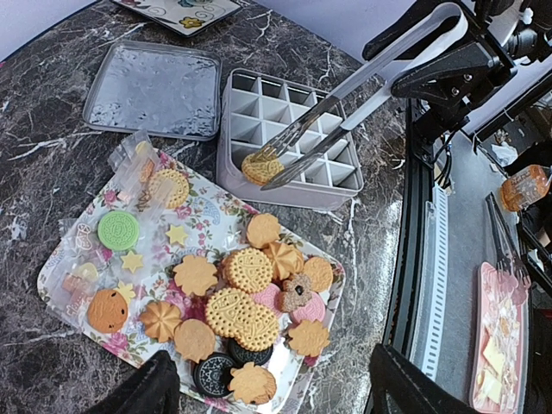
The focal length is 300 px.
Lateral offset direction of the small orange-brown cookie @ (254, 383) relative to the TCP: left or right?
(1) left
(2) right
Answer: (1)
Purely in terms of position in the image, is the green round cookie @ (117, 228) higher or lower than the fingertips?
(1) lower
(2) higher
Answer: (2)
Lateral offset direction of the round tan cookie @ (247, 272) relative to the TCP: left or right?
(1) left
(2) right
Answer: (1)
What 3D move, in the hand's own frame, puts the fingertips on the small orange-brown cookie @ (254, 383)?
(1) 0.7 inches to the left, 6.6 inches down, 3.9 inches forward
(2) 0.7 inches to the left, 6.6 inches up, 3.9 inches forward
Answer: (1)
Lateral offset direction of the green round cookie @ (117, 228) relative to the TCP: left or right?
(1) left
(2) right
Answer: (1)
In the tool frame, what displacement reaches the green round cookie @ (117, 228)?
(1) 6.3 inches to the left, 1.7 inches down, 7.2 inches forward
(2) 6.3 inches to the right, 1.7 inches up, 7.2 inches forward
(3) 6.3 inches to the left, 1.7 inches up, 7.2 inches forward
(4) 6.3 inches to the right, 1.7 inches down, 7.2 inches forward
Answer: (1)
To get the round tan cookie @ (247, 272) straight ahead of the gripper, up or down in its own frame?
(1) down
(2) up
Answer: (1)
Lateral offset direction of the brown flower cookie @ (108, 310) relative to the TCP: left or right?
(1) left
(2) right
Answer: (1)
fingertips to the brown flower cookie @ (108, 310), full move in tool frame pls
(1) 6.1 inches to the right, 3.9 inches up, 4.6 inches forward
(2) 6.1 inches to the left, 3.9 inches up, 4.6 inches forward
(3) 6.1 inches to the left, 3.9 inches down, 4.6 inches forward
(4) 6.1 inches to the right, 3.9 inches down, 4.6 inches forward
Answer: (3)
